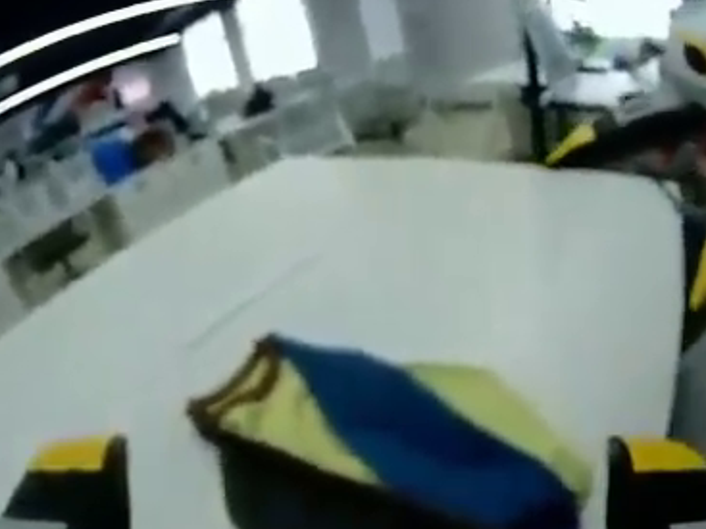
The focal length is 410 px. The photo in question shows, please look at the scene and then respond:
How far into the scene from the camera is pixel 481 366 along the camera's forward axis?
0.402 metres

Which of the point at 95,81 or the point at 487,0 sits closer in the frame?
the point at 487,0

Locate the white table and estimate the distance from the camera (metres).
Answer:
(406,233), 0.699 metres

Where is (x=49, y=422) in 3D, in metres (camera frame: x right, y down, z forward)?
(-0.455, 0.231, 0.451)

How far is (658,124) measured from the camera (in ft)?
0.733

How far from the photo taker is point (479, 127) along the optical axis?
3891mm

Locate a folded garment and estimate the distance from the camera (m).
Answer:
[387,464], 0.302 m

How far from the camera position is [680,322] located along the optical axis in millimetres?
365

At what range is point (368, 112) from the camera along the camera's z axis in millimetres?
3535

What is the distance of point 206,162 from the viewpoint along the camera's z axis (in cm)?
243.7

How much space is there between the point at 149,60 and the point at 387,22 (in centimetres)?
370.9

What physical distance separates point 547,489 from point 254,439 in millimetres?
275

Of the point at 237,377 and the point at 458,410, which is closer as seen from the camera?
the point at 458,410

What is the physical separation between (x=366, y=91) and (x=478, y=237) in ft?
10.512

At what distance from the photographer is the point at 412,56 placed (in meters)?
4.824

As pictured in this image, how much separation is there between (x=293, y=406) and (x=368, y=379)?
0.087 m

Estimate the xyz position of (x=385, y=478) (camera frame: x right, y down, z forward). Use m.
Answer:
(0.025, 0.167, 0.289)

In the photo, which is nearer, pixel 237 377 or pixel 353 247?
pixel 237 377

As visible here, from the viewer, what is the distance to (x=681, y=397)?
29.3 cm
